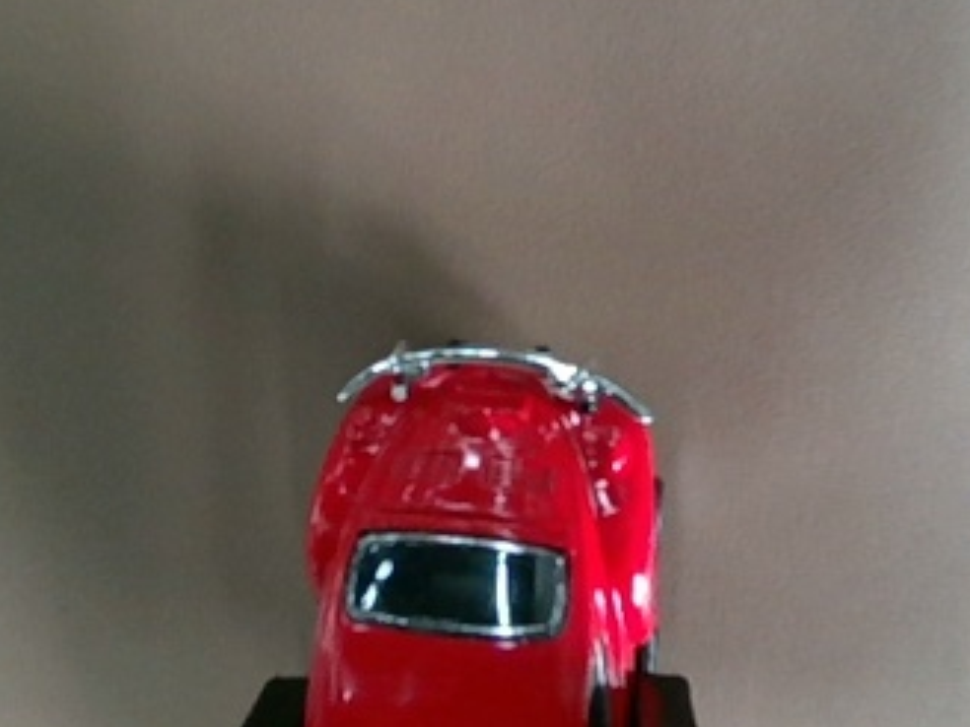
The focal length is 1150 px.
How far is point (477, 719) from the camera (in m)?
0.126
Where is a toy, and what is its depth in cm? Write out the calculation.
Location: (462, 589)
Edges: (312, 672), (635, 676)
Span in pixels = √((635 - 312)² + (676 - 672)²) = 323 px
Actual span ≈ 3.9 cm
Distance = focal length × actual span / span in pixels = 1150 × 3.9 / 323 = 13.9 cm
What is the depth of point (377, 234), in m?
0.154
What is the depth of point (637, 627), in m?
0.140
